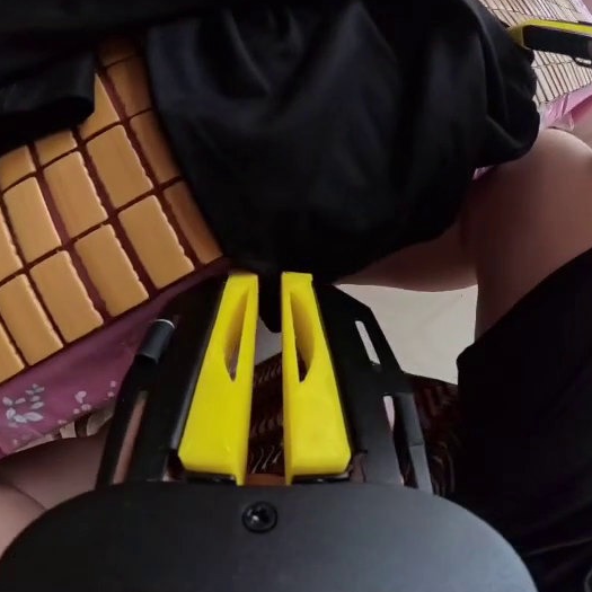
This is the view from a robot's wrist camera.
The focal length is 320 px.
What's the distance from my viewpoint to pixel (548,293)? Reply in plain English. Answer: Around 18.6 centimetres.
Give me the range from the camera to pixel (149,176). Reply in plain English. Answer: About 12.4 centimetres.
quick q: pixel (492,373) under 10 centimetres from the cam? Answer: No.
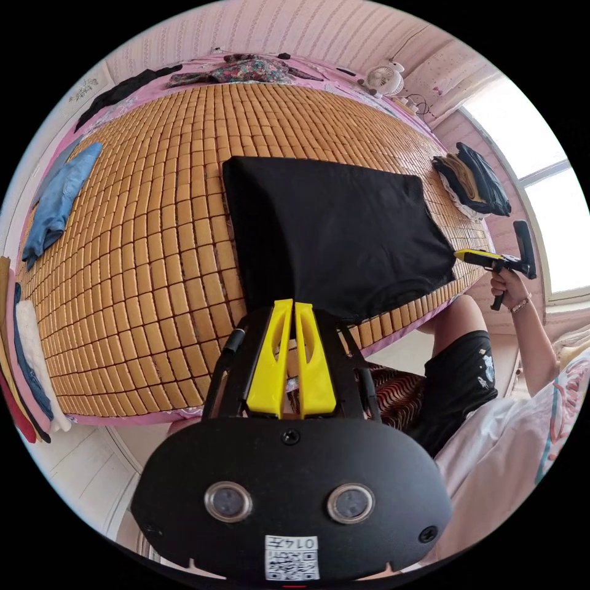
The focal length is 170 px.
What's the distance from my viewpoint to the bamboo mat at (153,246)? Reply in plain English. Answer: Around 18.4 centimetres.
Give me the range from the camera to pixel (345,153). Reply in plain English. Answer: About 31.3 centimetres.
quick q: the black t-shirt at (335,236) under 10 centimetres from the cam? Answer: No.
